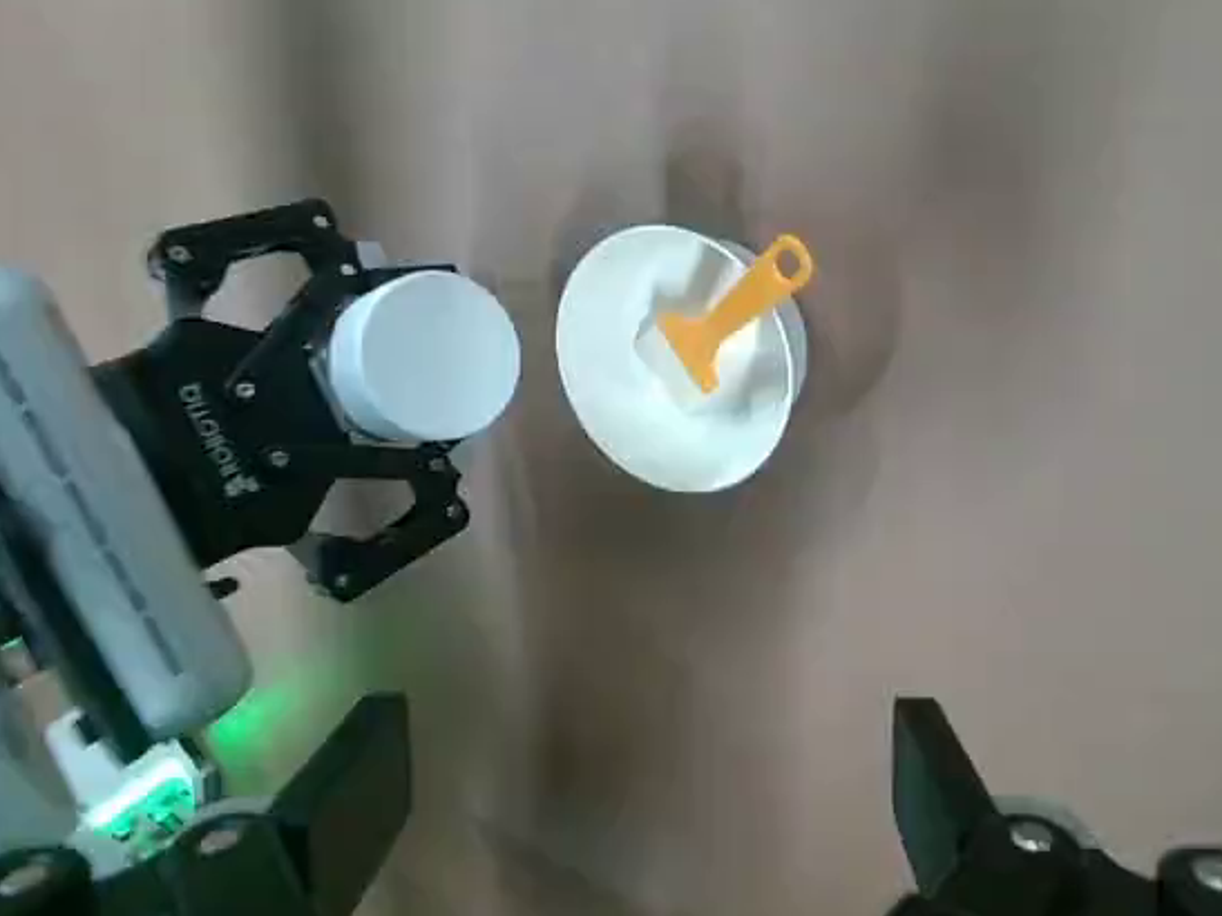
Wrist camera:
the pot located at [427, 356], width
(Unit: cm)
I'd estimate 5.9 centimeters.

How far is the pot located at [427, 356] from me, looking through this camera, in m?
0.268 meters.

